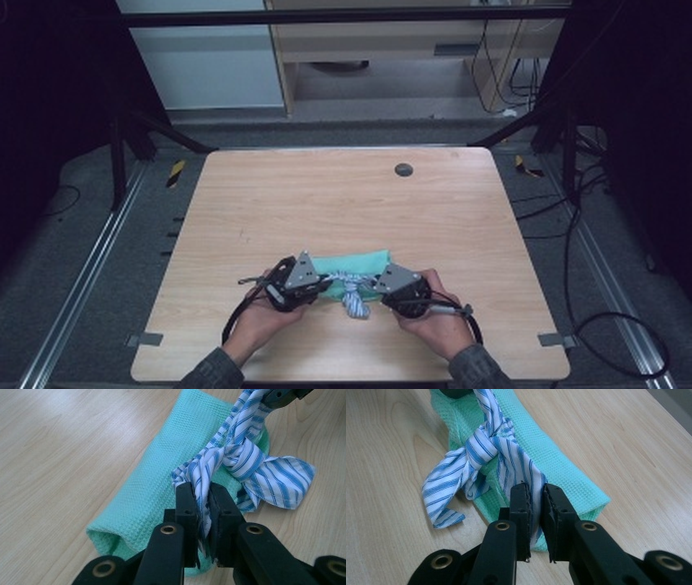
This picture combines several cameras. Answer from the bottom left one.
the mint-green waffle-weave rolled towel located at (x=155, y=483) depth value ... 0.153 m
camera range to the striped cloth strip located at (x=239, y=456) ... 0.101 m
distance camera to the spot at (x=12, y=445) ... 0.245 m
nearer item, the green towel located at (x=168, y=478) vs the spot at (x=76, y=490) ... the green towel located at (x=168, y=478)
camera range to the spot at (x=78, y=460) ... 0.211 m
the spot at (x=206, y=410) z-depth ... 0.187 m
estimated depth of the spot at (x=301, y=440) ... 0.175 m
3D dist the mint-green waffle-weave rolled towel located at (x=155, y=483) to the green towel located at (x=168, y=478) ... 0.012 m
